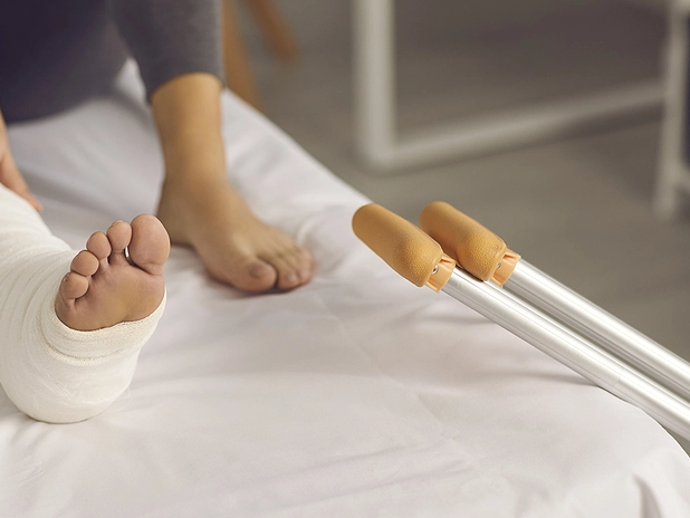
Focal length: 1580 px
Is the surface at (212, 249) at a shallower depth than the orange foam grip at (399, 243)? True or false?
False.
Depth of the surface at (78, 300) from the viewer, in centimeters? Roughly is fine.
135 centimeters.
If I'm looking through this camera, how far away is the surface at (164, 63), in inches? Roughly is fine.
69 inches.
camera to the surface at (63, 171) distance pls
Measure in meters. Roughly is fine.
1.92 meters.
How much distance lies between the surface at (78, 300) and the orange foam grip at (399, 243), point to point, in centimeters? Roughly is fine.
29 centimeters.
